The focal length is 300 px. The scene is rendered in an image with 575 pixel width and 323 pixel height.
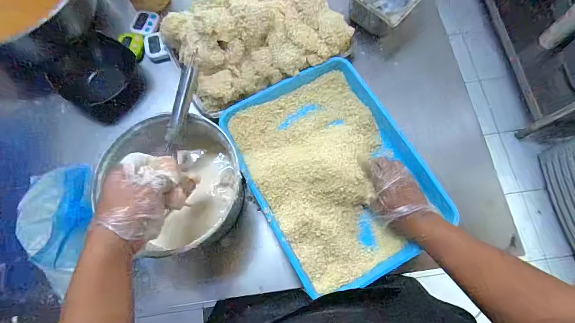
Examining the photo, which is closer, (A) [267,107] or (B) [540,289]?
(B) [540,289]

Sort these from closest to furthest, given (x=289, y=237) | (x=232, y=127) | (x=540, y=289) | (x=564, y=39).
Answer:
(x=540, y=289) < (x=289, y=237) < (x=232, y=127) < (x=564, y=39)

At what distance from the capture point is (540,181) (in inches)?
53.45

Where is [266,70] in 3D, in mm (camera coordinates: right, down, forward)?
(-42, -186, 623)

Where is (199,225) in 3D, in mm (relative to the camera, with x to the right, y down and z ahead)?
(-163, 119, 565)

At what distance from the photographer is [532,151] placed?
1392mm

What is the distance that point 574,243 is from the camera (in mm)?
1243

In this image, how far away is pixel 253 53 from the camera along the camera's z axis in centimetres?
60.8

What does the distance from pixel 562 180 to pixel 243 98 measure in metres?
1.409

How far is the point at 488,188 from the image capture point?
62.6 cm

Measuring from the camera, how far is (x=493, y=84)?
1563mm

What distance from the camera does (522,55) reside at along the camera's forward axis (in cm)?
149.8

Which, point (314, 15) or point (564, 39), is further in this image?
point (564, 39)

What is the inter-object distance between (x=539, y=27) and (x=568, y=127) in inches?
22.32

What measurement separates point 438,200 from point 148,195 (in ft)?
1.571

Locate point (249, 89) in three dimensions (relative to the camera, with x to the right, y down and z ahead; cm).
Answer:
(-7.9, -15.0, 63.6)

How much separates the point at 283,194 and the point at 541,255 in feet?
4.726

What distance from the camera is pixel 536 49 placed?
4.772 feet

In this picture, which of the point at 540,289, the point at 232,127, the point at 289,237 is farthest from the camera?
the point at 232,127

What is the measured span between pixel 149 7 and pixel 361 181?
68.3 cm

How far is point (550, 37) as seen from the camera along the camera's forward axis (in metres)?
1.414

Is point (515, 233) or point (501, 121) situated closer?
point (515, 233)

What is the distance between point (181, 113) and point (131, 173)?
14.3cm
